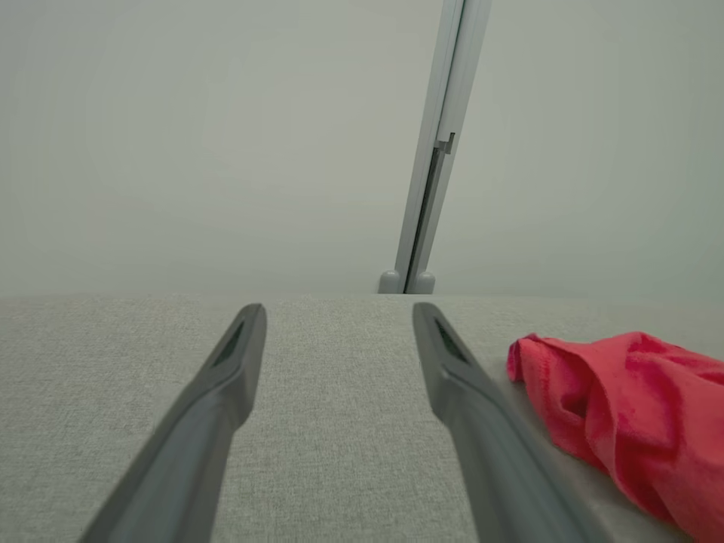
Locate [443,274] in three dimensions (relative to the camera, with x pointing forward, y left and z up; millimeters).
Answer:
(783, -171, -8)

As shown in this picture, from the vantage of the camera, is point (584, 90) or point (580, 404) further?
point (584, 90)

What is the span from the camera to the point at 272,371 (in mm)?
268

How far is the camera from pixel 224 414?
0.074 meters

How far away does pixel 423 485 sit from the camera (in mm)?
198

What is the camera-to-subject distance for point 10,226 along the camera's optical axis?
60.4cm

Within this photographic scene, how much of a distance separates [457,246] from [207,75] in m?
0.530

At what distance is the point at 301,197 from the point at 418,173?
21.5 centimetres

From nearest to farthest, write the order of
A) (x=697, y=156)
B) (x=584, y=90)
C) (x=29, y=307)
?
(x=29, y=307) → (x=584, y=90) → (x=697, y=156)

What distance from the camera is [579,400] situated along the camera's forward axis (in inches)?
8.31

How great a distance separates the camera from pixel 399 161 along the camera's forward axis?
660mm

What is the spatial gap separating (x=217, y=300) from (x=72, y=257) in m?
0.477

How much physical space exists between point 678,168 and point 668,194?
2.06 inches

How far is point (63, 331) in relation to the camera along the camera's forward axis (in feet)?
0.965

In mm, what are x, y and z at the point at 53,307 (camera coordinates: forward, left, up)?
(333, 293, -34)

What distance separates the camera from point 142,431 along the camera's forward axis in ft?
0.689

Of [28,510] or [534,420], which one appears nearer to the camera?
[28,510]

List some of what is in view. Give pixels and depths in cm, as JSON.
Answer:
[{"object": "grey post", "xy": [431, 151], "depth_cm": 66.4}]
